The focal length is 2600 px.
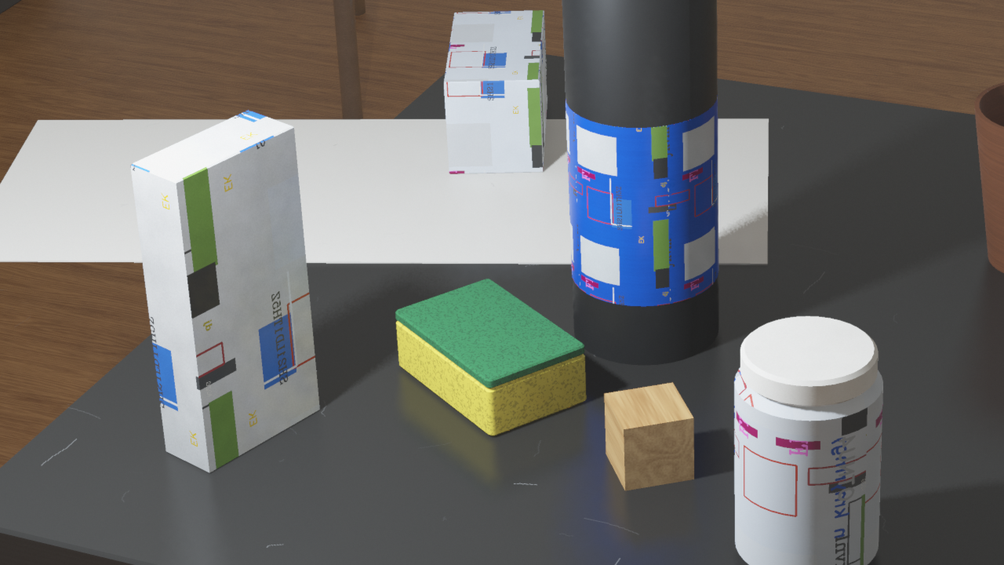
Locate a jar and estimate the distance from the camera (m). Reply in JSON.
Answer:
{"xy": [808, 444], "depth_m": 1.292}

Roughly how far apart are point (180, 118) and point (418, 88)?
33.4cm

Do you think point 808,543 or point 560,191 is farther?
point 560,191

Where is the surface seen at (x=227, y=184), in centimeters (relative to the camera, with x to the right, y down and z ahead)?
(-14.8, -5.3, 140.2)

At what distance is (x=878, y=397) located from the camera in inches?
51.24

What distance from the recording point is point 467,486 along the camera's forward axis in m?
1.44

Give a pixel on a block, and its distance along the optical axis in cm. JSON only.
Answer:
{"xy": [649, 436], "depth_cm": 141.2}

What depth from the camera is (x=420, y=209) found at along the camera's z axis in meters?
1.74

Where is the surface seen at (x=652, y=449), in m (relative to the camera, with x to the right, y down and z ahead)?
(0.082, 0.091, 1.416)

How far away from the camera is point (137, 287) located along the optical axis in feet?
10.38

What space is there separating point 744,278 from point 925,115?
0.27 meters

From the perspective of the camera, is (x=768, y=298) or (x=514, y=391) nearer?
(x=514, y=391)

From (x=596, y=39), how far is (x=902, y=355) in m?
0.27

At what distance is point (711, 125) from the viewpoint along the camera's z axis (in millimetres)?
1495

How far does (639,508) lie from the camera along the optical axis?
1.41m

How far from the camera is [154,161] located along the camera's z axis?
4.579ft

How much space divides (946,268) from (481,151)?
33.3 centimetres

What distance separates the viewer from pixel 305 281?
147.2cm

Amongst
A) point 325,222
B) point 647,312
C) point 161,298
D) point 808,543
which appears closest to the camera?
point 808,543
